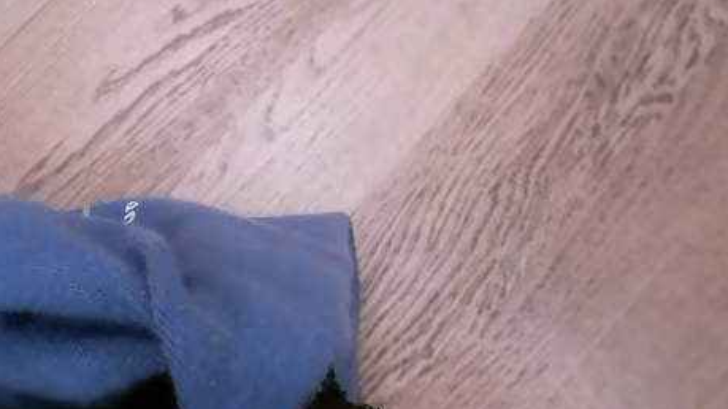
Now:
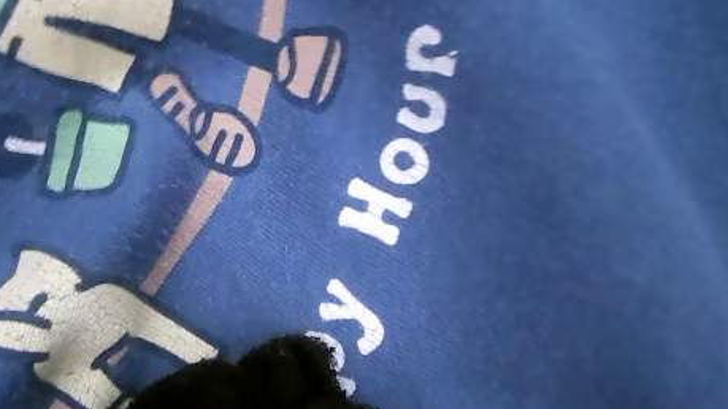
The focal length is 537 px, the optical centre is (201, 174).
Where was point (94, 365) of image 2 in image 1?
out of view
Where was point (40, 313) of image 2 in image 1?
out of view
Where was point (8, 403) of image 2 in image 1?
out of view
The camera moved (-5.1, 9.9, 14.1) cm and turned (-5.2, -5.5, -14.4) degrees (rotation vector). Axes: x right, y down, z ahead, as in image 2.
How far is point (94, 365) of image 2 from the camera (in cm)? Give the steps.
Same point in image 1: out of view, so can't triangulate
Depth ≈ 10.9 cm
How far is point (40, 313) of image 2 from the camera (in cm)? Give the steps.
Same point in image 1: out of view, so can't triangulate
Depth ≈ 11.2 cm
